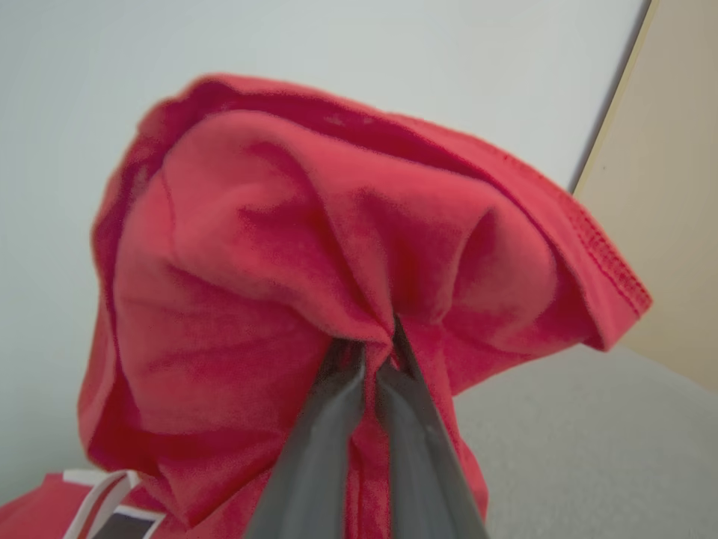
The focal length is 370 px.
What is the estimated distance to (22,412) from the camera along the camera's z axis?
29.9 cm

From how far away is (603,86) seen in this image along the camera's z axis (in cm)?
74.6

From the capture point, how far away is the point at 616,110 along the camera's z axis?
86.8 cm

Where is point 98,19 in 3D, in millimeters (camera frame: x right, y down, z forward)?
(-167, -160, 240)

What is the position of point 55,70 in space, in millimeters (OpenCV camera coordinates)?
(-193, -126, 237)

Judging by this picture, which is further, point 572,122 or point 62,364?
point 572,122

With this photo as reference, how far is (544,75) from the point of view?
592mm

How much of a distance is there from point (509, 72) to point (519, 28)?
0.056m

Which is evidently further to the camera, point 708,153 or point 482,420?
point 708,153

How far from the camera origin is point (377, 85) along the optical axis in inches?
15.68

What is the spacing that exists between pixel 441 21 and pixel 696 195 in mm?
739

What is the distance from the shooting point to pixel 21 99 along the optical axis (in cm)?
23.1

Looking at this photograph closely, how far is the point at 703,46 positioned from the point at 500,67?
0.585 m

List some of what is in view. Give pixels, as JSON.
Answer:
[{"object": "red clothing", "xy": [317, 246]}]

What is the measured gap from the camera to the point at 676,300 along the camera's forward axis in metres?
0.793

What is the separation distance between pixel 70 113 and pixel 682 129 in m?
1.049

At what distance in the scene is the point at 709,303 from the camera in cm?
76.0

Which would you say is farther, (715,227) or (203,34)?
(715,227)
